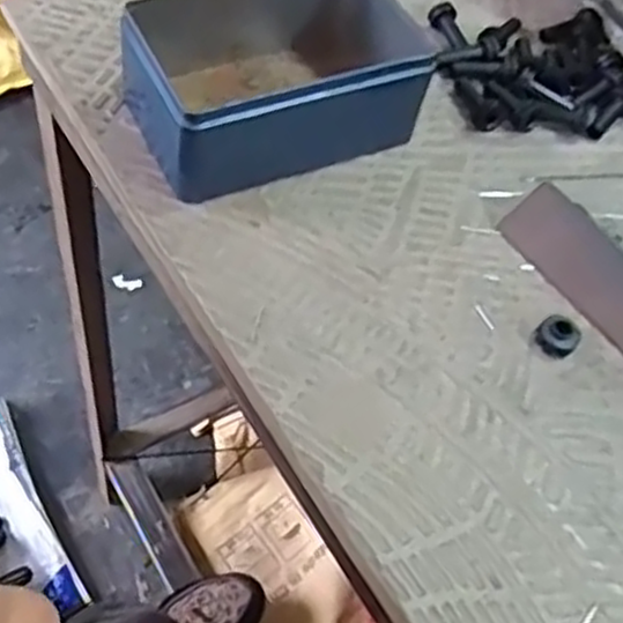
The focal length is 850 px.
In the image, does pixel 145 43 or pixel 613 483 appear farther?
pixel 145 43

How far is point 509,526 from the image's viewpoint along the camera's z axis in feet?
1.176

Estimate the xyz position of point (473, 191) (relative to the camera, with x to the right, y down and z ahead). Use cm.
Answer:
(8.9, -6.7, 47.1)

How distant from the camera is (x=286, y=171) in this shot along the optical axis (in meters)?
0.448

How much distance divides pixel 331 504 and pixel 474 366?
0.320ft

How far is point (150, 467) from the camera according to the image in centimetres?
120.6

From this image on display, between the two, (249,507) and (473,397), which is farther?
(249,507)

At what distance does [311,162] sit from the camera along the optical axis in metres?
0.452

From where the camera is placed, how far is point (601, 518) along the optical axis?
369 millimetres

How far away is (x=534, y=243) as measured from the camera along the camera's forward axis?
44.6 cm

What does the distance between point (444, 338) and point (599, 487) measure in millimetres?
90

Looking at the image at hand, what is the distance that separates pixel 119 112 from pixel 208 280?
0.127 m

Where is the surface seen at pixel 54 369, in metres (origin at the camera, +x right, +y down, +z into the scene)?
(-0.396, 0.089, 1.292)

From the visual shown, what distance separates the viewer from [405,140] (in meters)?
0.480

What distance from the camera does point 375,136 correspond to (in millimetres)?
463

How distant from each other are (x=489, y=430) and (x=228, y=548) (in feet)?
2.388

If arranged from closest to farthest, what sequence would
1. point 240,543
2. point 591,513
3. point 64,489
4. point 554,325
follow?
point 591,513 → point 554,325 → point 240,543 → point 64,489

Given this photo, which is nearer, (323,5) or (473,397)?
(473,397)

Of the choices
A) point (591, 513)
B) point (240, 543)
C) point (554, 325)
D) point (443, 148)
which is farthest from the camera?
point (240, 543)

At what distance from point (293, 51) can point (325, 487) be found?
283mm

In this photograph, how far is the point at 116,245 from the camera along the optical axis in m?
1.415

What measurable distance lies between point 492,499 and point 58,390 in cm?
101.5

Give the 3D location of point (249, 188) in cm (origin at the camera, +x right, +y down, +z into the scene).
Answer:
(-3.3, -6.5, 44.3)
